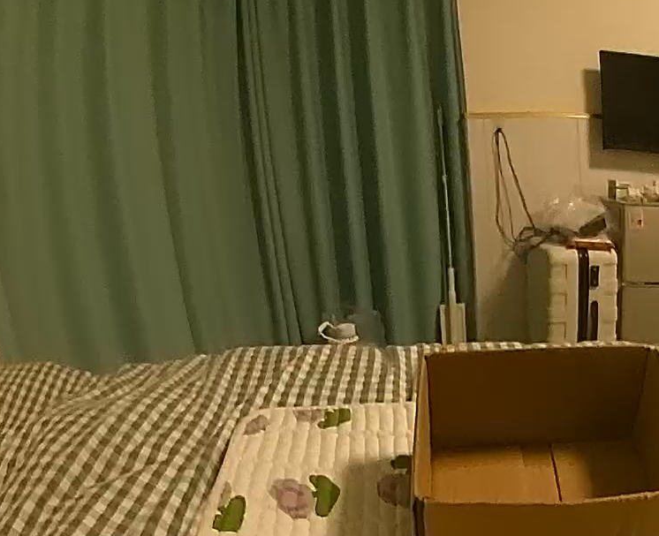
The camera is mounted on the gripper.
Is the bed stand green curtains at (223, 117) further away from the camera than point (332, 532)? Yep
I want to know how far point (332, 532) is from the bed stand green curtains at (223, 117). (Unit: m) 1.950 m
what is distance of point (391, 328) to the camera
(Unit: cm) 235.5 cm
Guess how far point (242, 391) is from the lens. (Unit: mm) 639 mm
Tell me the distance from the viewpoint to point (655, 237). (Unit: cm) 168.4 cm
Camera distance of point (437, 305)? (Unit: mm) 2329 mm
